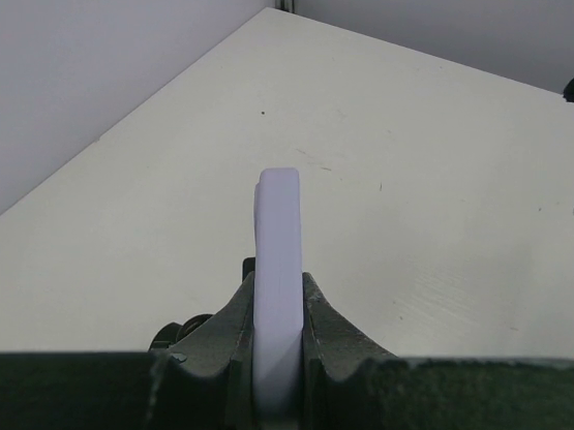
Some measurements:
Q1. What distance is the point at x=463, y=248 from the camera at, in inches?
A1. 15.6 inches

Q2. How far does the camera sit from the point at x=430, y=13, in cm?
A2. 64.7 centimetres

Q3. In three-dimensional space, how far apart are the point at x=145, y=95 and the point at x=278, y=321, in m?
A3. 0.532 metres

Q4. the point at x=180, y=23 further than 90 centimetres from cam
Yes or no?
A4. no

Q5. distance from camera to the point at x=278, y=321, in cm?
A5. 9.3 centimetres

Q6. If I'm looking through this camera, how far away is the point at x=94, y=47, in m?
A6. 0.467 metres

